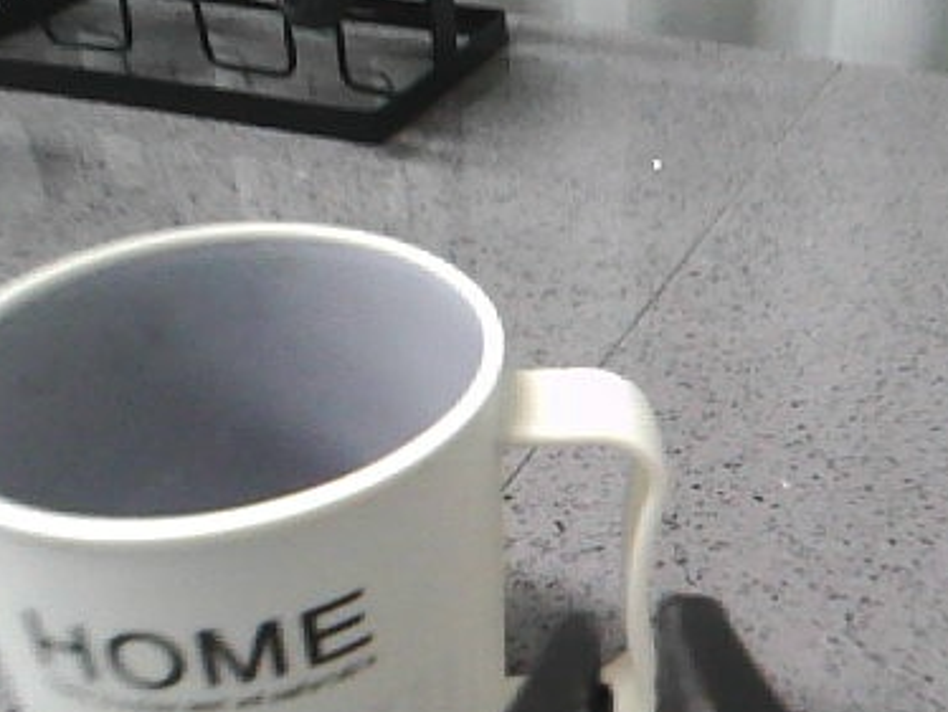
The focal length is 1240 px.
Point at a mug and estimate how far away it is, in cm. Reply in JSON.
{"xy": [206, 449], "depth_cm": 21.6}
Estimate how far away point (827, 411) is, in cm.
33.4
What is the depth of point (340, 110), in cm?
47.2
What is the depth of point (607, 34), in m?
0.587
